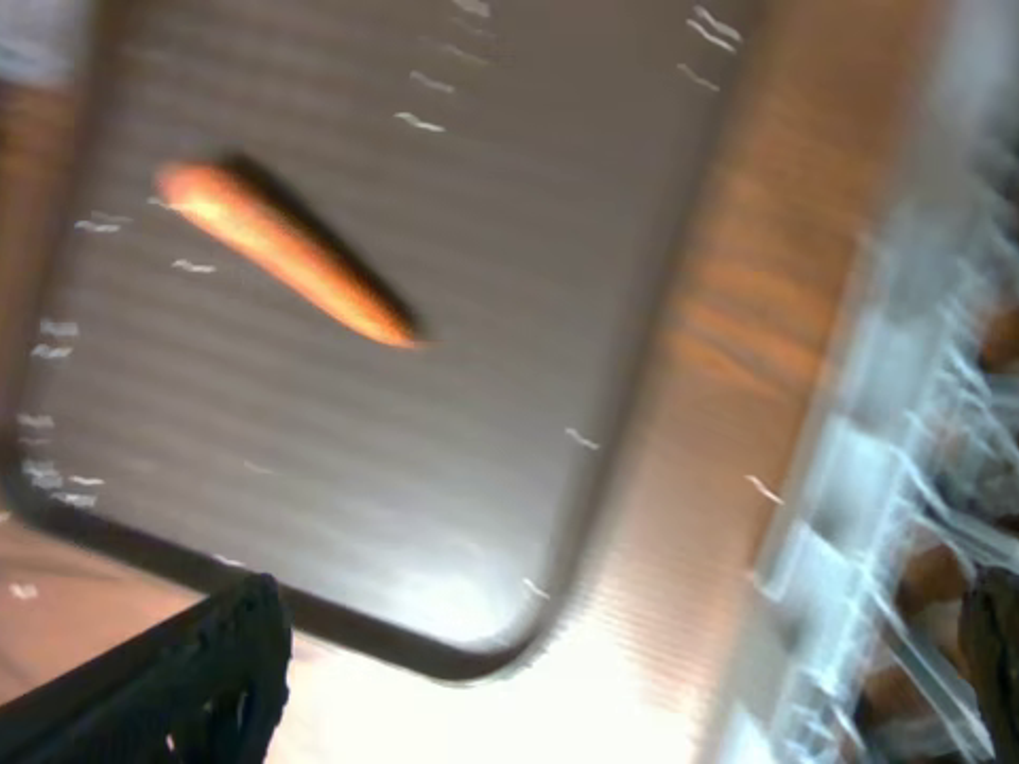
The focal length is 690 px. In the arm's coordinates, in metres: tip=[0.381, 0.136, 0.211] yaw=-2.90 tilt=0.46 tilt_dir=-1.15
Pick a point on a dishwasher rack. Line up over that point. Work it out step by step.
Dishwasher rack: at (960, 433)
Going straight down, the gripper lands at: (654, 465)
Gap right in the image ≈ 0.128 m
Gap up in the image ≈ 0.017 m
Image right, in the arm's axes = (cos(yaw), sin(yaw)) = (cos(-2.90), sin(-2.90)) = (-0.971, -0.239)
Image up, in the arm's axes = (-sin(yaw), cos(yaw)) = (0.239, -0.971)
Move = gap right * image right + gap up * image up = 0.128 * (-0.971, -0.239) + 0.017 * (0.239, -0.971) = (-0.120, -0.047) m
New position = tip + move = (0.381, 0.136) + (-0.120, -0.047) = (0.261, 0.089) m
Distance to move = sqrt((-0.120)^2 + (-0.047)^2) = 0.129 m
Already lined up (within 0.02 m)? 0.129 >= 0.02, so no
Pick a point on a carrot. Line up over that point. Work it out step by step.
Carrot: at (209, 194)
Going straight down, the gripper lands at: (654, 465)
Gap right in the image ≈ -0.209 m
Gap up in the image ≈ 0.123 m
Image right, in the arm's axes = (cos(yaw), sin(yaw)) = (cos(-2.90), sin(-2.90)) = (-0.971, -0.239)
Image up, in the arm's axes = (-sin(yaw), cos(yaw)) = (0.239, -0.971)
Move = gap right * image right + gap up * image up = -0.209 * (-0.971, -0.239) + 0.123 * (0.239, -0.971) = (0.232, -0.069) m
New position = tip + move = (0.381, 0.136) + (0.232, -0.069) = (0.613, 0.067) m
Distance to move = sqrt(0.232^2 + (-0.069)^2) = 0.242 m
Already lined up (within 0.02 m)? 0.242 >= 0.02, so no
